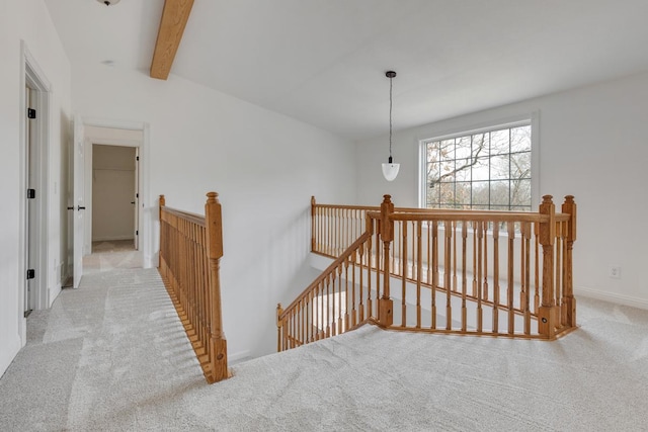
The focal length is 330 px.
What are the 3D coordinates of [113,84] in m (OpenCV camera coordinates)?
(-2.84, -1.78, 4.51)

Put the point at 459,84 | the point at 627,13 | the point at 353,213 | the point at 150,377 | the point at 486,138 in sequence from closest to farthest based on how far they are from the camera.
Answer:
the point at 150,377, the point at 627,13, the point at 459,84, the point at 486,138, the point at 353,213

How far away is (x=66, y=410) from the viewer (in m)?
1.55

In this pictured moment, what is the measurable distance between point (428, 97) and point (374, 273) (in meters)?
2.61

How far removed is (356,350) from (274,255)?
3.90 metres

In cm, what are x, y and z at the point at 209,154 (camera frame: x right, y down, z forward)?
(-180, -97, 523)

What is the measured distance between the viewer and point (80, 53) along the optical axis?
4207mm

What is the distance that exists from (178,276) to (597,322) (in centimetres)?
366

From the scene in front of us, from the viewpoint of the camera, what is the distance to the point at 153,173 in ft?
15.6

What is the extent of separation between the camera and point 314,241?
636 cm

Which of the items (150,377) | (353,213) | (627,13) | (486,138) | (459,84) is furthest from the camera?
(353,213)

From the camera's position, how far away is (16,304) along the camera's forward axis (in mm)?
2133

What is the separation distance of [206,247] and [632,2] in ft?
11.2

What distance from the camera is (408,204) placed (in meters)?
5.71

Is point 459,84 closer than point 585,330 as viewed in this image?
No

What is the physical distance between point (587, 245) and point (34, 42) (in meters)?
5.54

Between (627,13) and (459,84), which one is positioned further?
(459,84)

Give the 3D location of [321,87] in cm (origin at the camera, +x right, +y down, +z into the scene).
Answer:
(-4, -179, 464)

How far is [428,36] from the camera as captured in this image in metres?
3.13

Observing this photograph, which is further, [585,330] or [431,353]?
[585,330]

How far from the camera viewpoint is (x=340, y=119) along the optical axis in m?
5.80

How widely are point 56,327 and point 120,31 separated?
3.17 metres

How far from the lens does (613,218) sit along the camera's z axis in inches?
135
